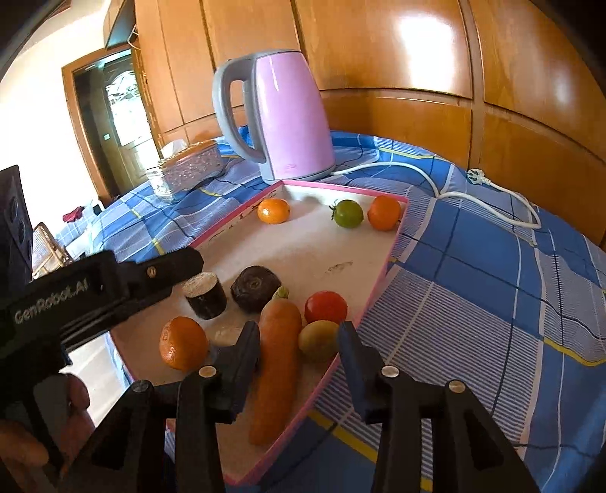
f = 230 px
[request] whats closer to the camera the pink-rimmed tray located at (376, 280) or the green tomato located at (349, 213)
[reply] pink-rimmed tray
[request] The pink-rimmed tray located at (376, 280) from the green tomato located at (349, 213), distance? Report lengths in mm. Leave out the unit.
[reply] 108
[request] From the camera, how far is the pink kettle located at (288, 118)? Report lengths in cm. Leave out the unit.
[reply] 30.9
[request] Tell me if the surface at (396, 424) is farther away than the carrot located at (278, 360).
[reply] no
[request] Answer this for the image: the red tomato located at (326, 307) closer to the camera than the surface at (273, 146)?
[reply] yes
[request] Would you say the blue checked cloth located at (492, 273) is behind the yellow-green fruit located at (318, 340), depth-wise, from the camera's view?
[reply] yes
